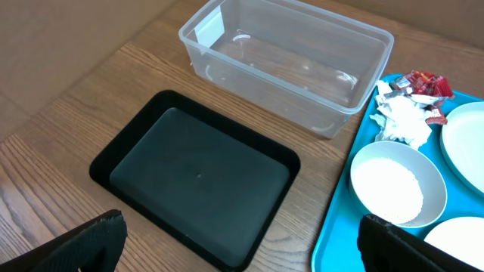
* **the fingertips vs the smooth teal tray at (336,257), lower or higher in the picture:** higher
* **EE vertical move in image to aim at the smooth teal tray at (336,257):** down
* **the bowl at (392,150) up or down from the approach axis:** down
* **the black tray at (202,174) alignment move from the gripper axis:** left by 6.5 cm; down by 15.3 cm
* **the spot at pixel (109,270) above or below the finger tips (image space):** below
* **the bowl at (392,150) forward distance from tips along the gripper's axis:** 24.5 cm
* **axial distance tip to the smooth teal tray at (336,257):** 15.1 cm
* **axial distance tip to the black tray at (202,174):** 25.3 cm
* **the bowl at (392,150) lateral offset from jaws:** right by 22.0 cm
